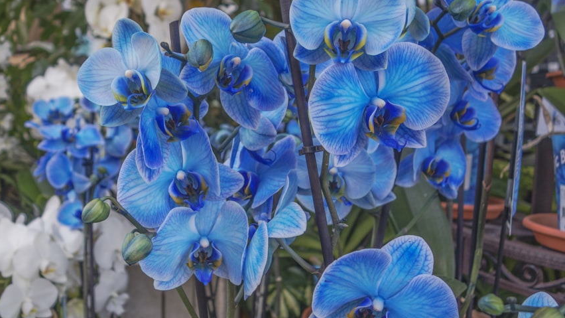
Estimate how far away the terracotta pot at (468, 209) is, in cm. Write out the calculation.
Edges: (442, 208), (504, 201)
True size ≈ 9.6 cm
Apparent size = √((504 - 442)² + (208 - 201)²) = 62 px
Focal length ≈ 500 px
Depth = focal length · true size / apparent size = 500 · 9.6 / 62 = 77.4 cm
